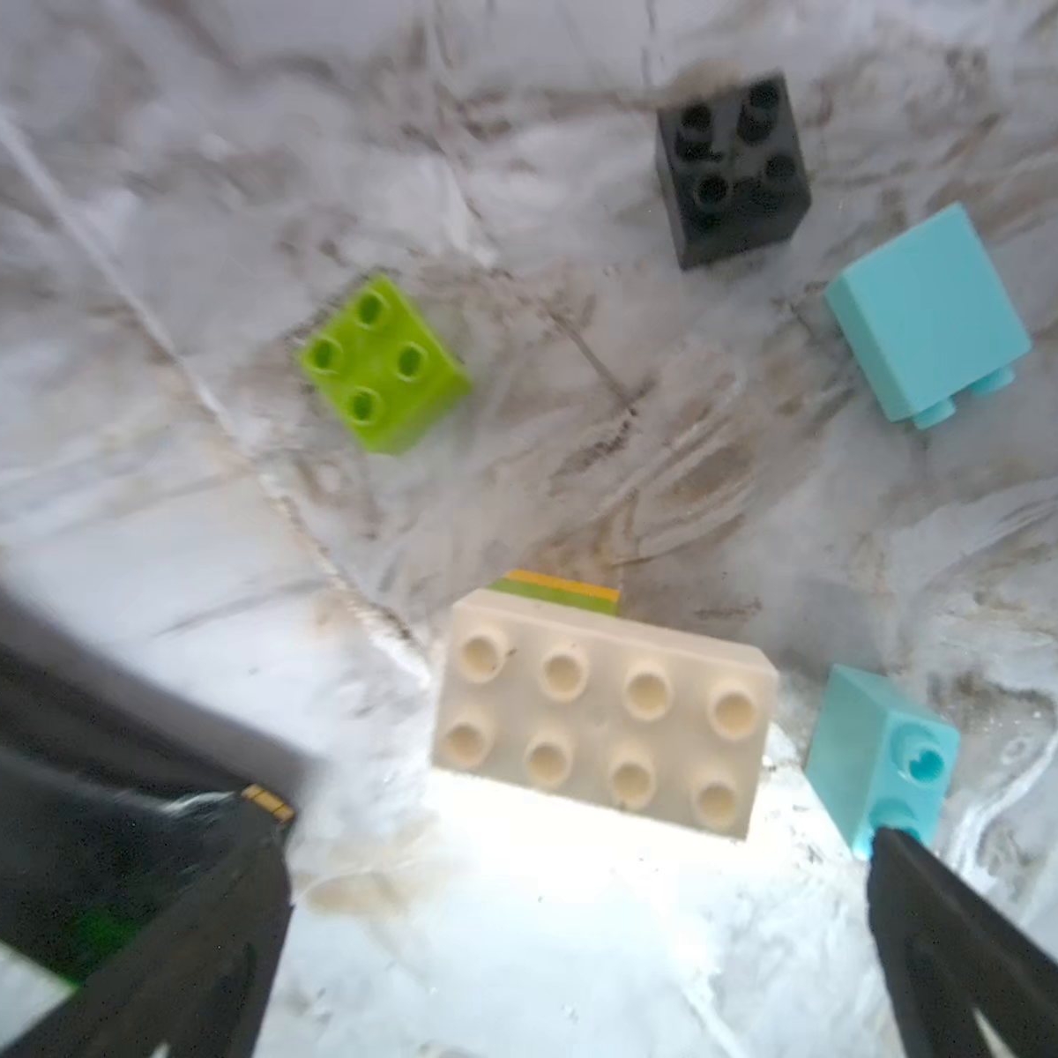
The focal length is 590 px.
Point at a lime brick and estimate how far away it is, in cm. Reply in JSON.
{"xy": [385, 362], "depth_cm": 15.4}
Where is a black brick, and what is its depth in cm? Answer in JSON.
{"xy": [732, 169], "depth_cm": 14.5}
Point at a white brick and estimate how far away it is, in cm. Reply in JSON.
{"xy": [599, 722], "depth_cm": 11.3}
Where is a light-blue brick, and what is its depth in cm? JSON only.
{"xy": [878, 756], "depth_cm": 12.9}
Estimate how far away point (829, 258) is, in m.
0.162
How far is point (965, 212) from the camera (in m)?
0.159
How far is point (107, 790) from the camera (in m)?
0.165
